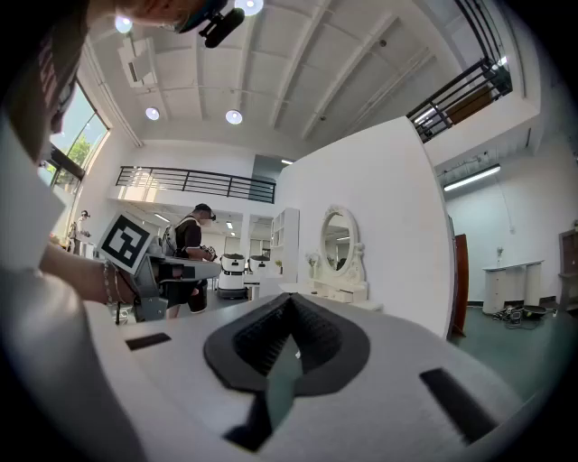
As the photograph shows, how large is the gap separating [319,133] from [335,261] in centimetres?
579.6

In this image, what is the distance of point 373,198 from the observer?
97.2cm

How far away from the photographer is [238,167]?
15.350 ft

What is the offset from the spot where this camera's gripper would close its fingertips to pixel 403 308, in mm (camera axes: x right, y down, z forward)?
(676, 435, 495)

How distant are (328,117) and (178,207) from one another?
6298 mm

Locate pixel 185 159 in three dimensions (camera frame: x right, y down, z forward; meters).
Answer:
(-3.942, -2.518, 4.025)

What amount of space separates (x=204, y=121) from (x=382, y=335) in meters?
7.189

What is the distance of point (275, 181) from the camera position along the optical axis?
4.989 m

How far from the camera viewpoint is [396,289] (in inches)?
26.94

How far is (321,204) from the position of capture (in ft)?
5.687

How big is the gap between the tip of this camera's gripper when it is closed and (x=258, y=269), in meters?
3.203

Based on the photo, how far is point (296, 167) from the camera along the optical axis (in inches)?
114.58

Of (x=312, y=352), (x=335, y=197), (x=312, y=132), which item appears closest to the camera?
(x=312, y=352)

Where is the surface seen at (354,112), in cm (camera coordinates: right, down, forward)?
(232.6, -420.4, 385.5)

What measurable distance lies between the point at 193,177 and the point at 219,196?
1.265 m

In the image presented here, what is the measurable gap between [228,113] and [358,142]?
15.013ft

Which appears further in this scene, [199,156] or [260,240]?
[260,240]

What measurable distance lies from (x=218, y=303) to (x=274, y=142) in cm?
595.9

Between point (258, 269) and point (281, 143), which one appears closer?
point (258, 269)

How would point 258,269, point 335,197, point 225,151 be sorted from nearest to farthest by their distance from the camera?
point 335,197
point 258,269
point 225,151

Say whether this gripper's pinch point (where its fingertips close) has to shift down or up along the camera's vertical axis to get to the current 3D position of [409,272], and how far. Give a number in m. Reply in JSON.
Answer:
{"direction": "down", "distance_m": 0.216}

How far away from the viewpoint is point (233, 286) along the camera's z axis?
112.12 inches

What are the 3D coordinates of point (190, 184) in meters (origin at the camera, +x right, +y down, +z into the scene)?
(-3.411, -1.421, 3.873)

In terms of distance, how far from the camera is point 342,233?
4.197 feet

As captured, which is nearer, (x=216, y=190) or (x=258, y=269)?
(x=258, y=269)

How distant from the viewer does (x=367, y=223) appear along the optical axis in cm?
101.1

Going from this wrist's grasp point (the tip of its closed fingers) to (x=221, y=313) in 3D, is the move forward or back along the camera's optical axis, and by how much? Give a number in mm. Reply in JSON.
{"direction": "back", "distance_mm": 36}
